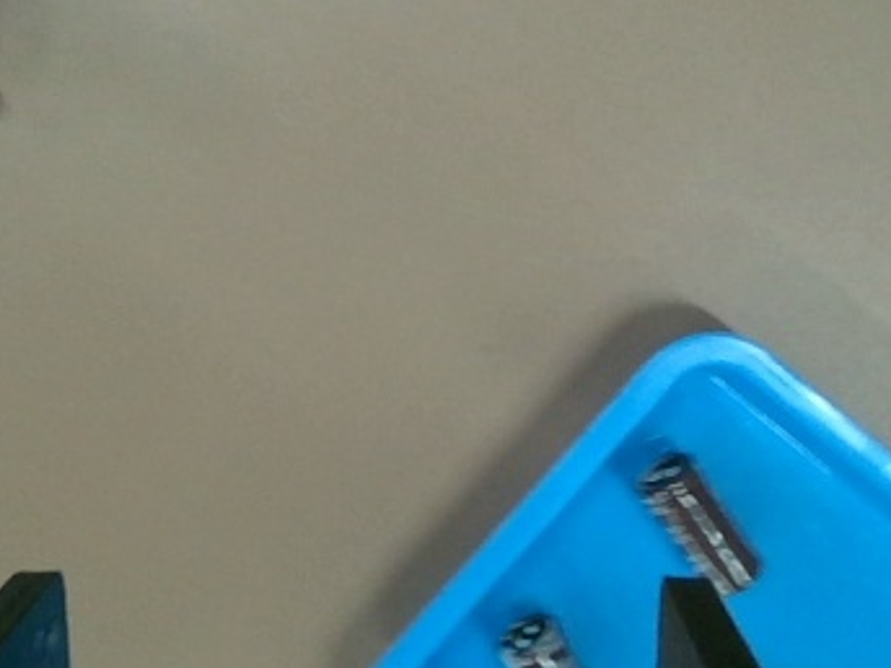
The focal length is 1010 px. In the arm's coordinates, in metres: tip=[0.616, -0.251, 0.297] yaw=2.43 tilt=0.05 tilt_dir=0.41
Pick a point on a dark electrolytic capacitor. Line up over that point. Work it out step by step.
Dark electrolytic capacitor: at (534, 648)
Where the gripper would land: (416, 303)
Offset right in the picture ≈ 0.052 m
Offset up in the picture ≈ -0.155 m
Picture right, in the arm's axes = (cos(yaw), sin(yaw)) = (cos(2.43), sin(2.43)) = (-0.757, 0.653)
Picture up, in the arm's axes = (-sin(yaw), cos(yaw)) = (-0.653, -0.757)
Move = offset right · picture right + offset up · picture up = 0.052 · (-0.757, 0.653) + (-0.155) · (-0.653, -0.757) = (0.062, 0.151) m
Goal = tip + move = (0.616, -0.251) + (0.062, 0.151) = (0.678, -0.100) m
Length of the move = √(0.062² + 0.151²) = 0.163 m
Lined up before moving (within 0.02 m)? 0.163 ≥ 0.02, so no
